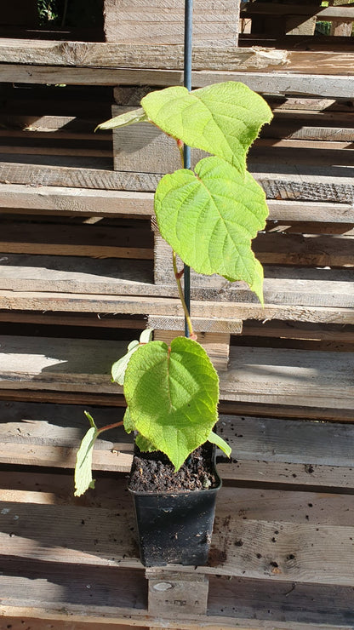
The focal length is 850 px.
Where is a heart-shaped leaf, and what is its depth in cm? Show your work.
Pixel: (213, 220)
Opposite edges: (182, 168), (262, 298)
Size in pixels = √((262 - 182)² + (298 - 168)²) = 153 px
Actual size ≈ 14.0 cm
Distance from the camera = focal length · actual size / size in pixels = 850 · 14.0 / 153 = 77.8 cm
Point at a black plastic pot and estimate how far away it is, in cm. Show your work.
Pixel: (175, 525)
Opposite edges: (140, 552), (220, 486)
Size in pixels = √((220 - 140)² + (552 - 486)²) = 104 px
Actual size ≈ 13.7 cm
Distance from the camera = focal length · actual size / size in pixels = 850 · 13.7 / 104 = 112.0 cm
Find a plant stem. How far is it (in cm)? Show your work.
Pixel: (182, 297)
Opposite edges: (172, 252), (192, 338)
Size in pixels = √((192 - 172)² + (338 - 252)²) = 88 px
Actual size ≈ 9.7 cm
Distance from the camera = focal length · actual size / size in pixels = 850 · 9.7 / 88 = 93.7 cm
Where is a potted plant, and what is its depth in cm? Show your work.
Pixel: (184, 368)
Opposite edges: (157, 562), (218, 85)
Size in pixels = √((218 - 157)² + (562 - 85)²) = 481 px
Actual size ≈ 47.6 cm
Distance from the camera = focal length · actual size / size in pixels = 850 · 47.6 / 481 = 84.1 cm
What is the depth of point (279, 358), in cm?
122.9
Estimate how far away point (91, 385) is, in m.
1.187
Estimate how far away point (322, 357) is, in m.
1.229
